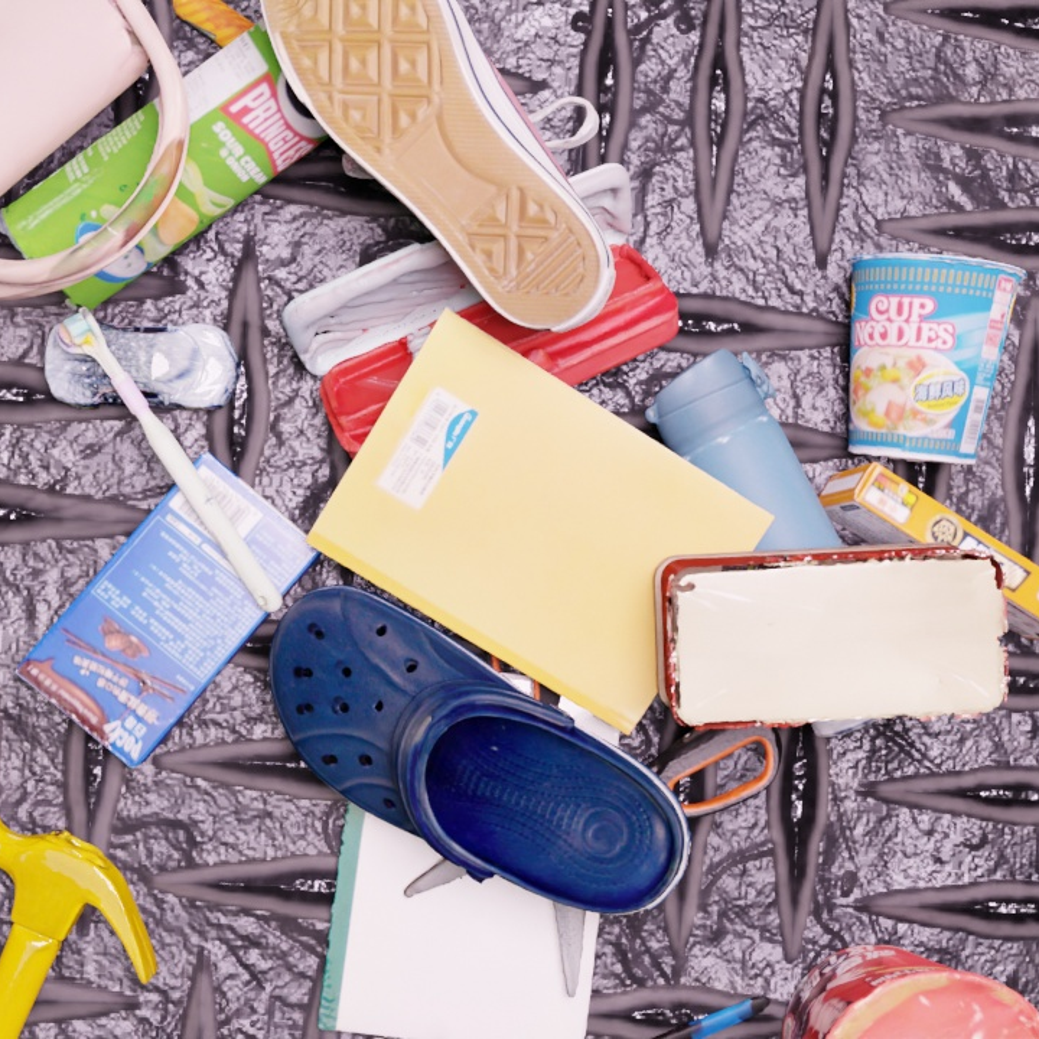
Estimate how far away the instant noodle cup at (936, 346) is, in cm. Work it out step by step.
Edges: (938, 254), (938, 462)
Physical span parallel to the image plane ≈ 11.7 cm
Apparent span = 462 − 254 = 208 px
Focal length ≈ 1320 px
Distance from the camera = focal length × physical span / apparent span = 1320 × 11.7 / 208 = 74.2 cm
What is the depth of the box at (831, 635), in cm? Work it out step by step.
Edges: (658, 644), (1005, 626)
Physical span parallel to the image plane ≈ 17.6 cm
Apparent span = √((1005 − 658)² + (644 − 626)²) = 347 px
Distance from the camera = focal length × physical span / apparent span = 1320 × 17.6 / 347 = 67.0 cm
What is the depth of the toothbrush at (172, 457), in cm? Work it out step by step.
Edges: (68, 317), (268, 613)
Physical span parallel to the image plane ≈ 19.1 cm
Apparent span = √((268 − 68)² + (613 − 317)²) = 357 px
Distance from the camera = focal length × physical span / apparent span = 1320 × 19.1 / 357 = 70.6 cm
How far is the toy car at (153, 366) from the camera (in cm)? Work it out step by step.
Edges: (43, 366), (237, 366)
Physical span parallel to the image plane ≈ 10.7 cm
Apparent span = 237 − 43 = 194 px
Distance from the camera = focal length × physical span / apparent span = 1320 × 10.7 / 194 = 72.8 cm
